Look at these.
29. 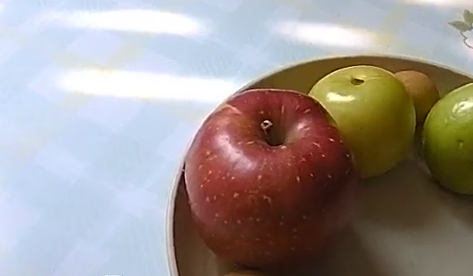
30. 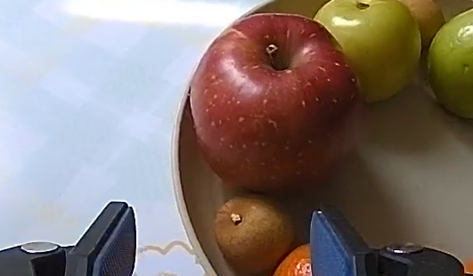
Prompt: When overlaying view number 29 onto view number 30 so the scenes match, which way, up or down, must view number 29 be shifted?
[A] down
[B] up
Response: [B]

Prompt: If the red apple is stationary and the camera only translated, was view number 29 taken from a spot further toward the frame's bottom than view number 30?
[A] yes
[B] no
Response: [B]

